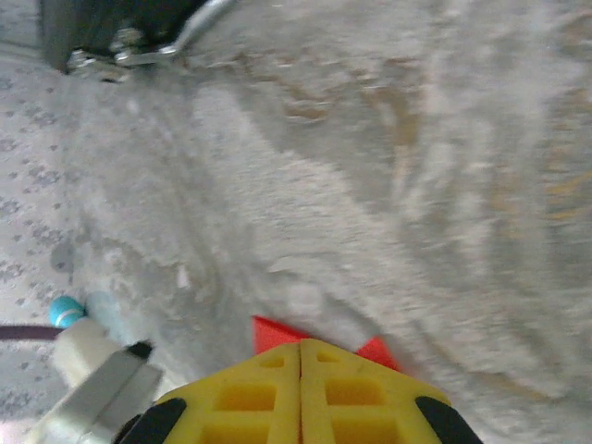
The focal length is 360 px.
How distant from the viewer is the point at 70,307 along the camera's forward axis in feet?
1.82

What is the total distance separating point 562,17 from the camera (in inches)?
3.24

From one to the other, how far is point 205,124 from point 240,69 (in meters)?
0.05

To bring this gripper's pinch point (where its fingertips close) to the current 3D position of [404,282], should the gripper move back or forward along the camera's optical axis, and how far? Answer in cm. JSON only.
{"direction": "forward", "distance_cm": 2.5}

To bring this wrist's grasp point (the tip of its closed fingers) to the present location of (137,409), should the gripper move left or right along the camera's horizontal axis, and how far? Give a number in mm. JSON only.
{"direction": "left", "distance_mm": 64}

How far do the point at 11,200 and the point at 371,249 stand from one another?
0.75m

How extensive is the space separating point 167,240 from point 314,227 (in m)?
0.17

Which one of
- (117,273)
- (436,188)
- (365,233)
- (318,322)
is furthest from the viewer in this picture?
(117,273)

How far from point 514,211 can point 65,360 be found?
7.24 inches

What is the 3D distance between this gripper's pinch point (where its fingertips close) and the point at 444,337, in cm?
4.6

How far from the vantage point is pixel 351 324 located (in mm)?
137

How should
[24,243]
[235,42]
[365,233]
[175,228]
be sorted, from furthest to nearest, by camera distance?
[24,243]
[175,228]
[235,42]
[365,233]

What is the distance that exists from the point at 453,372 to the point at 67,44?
0.29m

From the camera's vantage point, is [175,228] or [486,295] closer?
[486,295]

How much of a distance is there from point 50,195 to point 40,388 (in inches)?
13.86

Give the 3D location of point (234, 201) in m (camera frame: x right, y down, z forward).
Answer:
(-0.035, -0.012, 0.200)

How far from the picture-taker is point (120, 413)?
131mm

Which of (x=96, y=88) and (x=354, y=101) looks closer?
(x=354, y=101)

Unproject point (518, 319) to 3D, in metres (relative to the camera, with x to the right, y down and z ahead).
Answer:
(0.057, 0.025, 0.092)

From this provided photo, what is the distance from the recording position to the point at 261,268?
0.598ft

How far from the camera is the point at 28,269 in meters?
0.65

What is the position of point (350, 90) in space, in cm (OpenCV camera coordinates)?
(1.9, -4.8, 13.2)

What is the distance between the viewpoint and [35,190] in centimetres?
66.8

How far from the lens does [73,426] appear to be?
0.411 ft

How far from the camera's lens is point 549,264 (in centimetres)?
8.7

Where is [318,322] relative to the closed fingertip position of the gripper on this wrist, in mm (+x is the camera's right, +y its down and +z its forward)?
(8, 7, 58)

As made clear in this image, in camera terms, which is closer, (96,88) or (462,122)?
(462,122)
